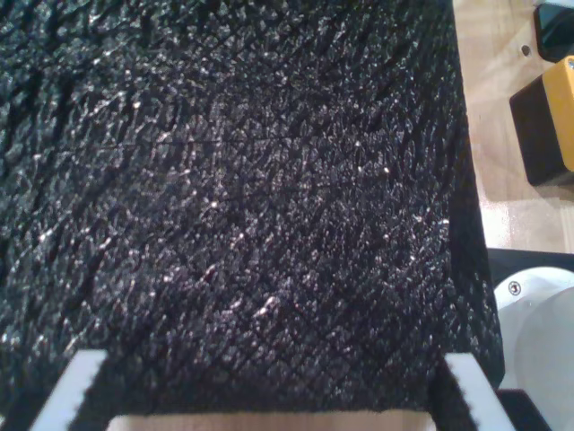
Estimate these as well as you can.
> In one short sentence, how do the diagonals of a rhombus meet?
They cross at right angles and cut each other in half.
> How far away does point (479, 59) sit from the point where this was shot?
38.6 cm.
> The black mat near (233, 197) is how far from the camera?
22.2 cm.
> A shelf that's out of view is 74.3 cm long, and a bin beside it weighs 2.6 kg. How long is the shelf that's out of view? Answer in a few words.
74.3 cm
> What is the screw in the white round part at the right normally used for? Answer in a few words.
Fastening parts together
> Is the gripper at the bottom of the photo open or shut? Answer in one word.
Open
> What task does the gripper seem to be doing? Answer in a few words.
Handling a shiny black sheet
